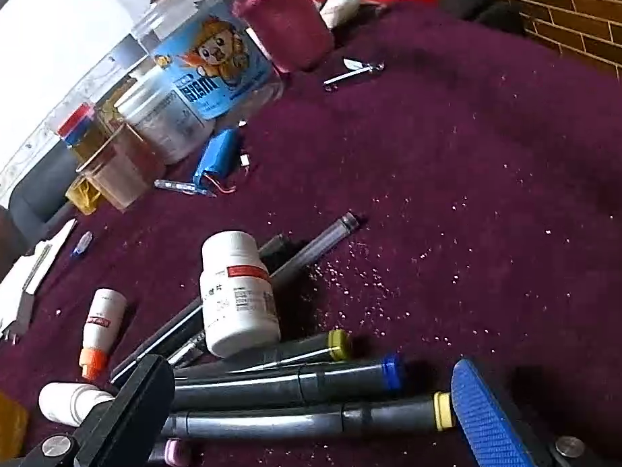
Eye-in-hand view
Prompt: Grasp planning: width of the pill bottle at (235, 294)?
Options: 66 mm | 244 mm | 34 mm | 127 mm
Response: 34 mm

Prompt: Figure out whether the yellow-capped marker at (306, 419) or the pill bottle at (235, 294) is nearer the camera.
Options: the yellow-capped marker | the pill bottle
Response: the yellow-capped marker

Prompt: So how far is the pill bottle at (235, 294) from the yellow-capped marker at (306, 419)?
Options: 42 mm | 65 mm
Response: 65 mm

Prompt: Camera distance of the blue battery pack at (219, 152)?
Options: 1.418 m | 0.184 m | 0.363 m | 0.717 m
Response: 0.363 m

